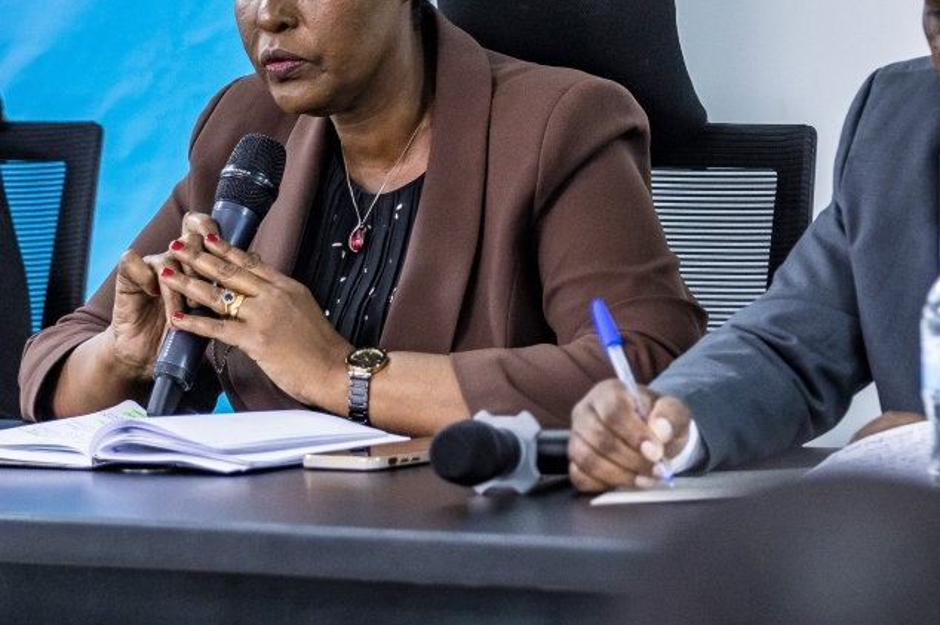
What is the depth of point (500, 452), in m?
4.318
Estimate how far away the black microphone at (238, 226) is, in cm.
476.5
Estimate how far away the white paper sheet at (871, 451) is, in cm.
431.6
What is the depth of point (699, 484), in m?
4.333
